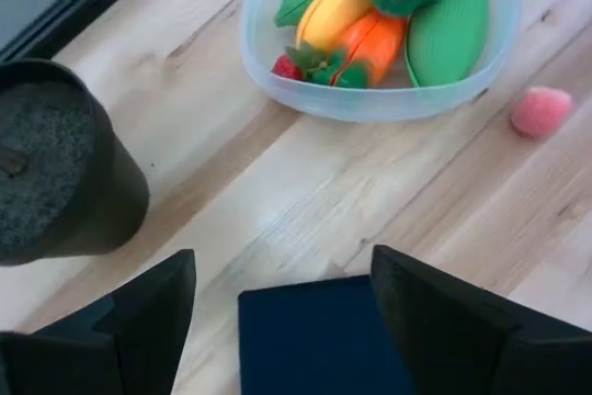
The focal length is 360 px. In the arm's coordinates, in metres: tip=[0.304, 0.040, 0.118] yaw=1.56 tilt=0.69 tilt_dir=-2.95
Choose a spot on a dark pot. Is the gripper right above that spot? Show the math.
Dark pot: at (14, 165)
Spot straight below the gripper: (296, 294)
Gap right in the picture ≈ -0.152 m
Gap up in the picture ≈ 0.066 m
Picture right, in the arm's axes = (cos(yaw), sin(yaw)) = (cos(1.56), sin(1.56)) = (0.011, 1.000)
Picture up, in the arm's axes = (-sin(yaw), cos(yaw)) = (-1.000, 0.011)
Move = gap right · picture right + gap up · picture up = -0.152 · (0.011, 1.000) + 0.066 · (-1.000, 0.011) = (-0.068, -0.151) m
New position = tip + move = (0.304, 0.040) + (-0.068, -0.151) = (0.236, -0.111) m
Length of the move = √((-0.068)² + (-0.151)²) = 0.166 m
Lined up (within 0.02 m)? 0.166 ≥ 0.02, so no
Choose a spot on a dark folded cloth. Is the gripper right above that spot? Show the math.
Dark folded cloth: at (320, 336)
Spot straight below the gripper: (296, 294)
Gap right in the picture ≈ 0.013 m
Gap up in the picture ≈ -0.025 m
Picture right, in the arm's axes = (cos(yaw), sin(yaw)) = (cos(1.56), sin(1.56)) = (0.011, 1.000)
Picture up, in the arm's axes = (-sin(yaw), cos(yaw)) = (-1.000, 0.011)
Move = gap right · picture right + gap up · picture up = 0.013 · (0.011, 1.000) + (-0.025) · (-1.000, 0.011) = (0.025, 0.013) m
New position = tip + move = (0.304, 0.040) + (0.025, 0.013) = (0.329, 0.053) m
Length of the move = √(0.025² + 0.013²) = 0.028 m
Lined up (within 0.02 m)? 0.028 ≥ 0.02, so no
